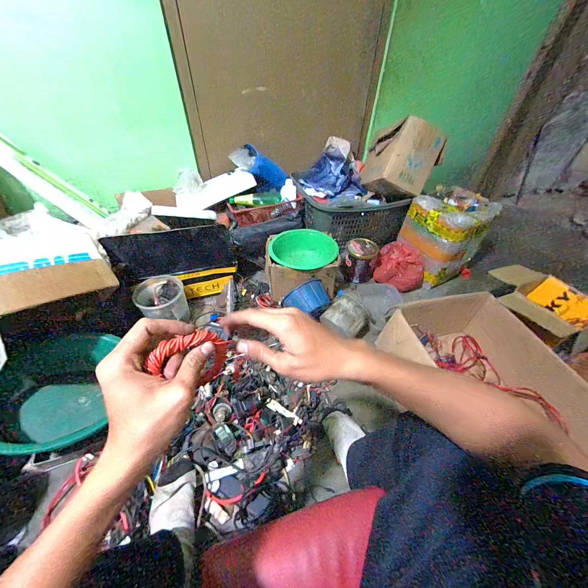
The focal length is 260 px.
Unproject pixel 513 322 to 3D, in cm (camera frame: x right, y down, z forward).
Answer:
(69.0, 9.1, 81.1)

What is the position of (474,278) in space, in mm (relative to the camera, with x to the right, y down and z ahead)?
(880, -75, 1259)

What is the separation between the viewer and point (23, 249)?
642mm

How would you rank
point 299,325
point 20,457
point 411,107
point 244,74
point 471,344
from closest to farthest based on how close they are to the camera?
point 299,325
point 20,457
point 471,344
point 244,74
point 411,107

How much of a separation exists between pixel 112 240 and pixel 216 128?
640 mm

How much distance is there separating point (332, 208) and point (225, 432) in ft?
2.909

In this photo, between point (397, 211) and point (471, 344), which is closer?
point (471, 344)

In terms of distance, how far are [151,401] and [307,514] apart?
1.421 ft

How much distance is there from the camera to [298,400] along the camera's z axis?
75.9 centimetres

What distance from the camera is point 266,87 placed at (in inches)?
42.77

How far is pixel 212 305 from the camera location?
1.094 m

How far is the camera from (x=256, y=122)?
1.158 metres

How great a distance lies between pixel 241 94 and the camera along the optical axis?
107.3cm

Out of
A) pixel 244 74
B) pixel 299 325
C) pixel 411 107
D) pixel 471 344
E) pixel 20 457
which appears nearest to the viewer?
pixel 299 325

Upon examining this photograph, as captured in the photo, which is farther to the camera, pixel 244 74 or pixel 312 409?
pixel 244 74

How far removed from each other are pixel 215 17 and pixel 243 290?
3.141 feet

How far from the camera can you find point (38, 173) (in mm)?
863

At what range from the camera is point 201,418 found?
0.723 metres

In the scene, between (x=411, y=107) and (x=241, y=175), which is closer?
(x=241, y=175)

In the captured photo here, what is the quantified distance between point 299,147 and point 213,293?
82.4 cm

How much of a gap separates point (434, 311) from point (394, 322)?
0.410 metres

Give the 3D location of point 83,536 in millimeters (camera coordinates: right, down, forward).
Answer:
(-151, 174, 185)

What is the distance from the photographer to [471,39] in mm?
991
